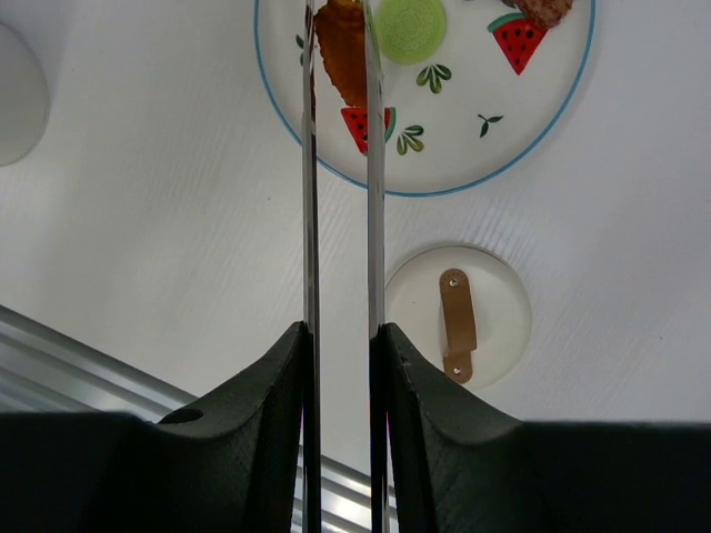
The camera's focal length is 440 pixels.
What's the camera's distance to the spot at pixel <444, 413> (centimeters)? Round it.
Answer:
The depth is 8 centimeters.
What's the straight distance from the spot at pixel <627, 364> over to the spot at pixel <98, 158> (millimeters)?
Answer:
Roughly 419 millimeters in a straight line.
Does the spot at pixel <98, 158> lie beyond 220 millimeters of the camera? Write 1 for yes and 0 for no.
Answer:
1
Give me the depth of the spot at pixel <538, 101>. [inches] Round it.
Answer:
Maybe 11 inches.
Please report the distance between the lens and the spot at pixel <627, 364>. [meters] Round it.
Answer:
It's 0.32 meters away.
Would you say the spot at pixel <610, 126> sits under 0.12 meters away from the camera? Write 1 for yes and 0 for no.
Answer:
0
